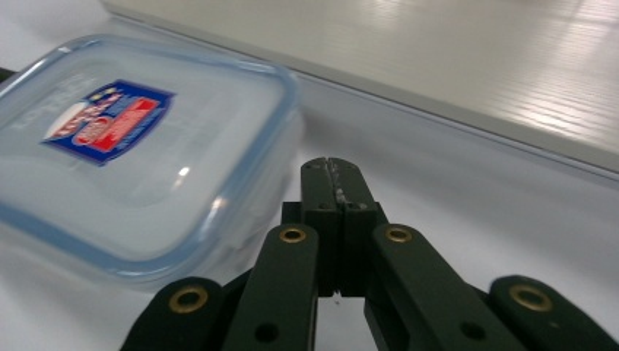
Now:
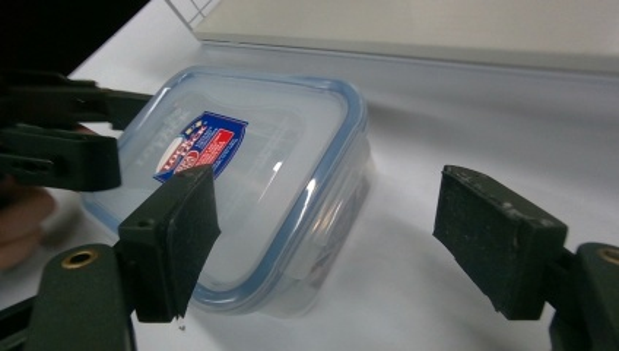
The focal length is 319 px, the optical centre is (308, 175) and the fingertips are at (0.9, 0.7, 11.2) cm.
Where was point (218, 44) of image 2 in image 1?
[130, 22]
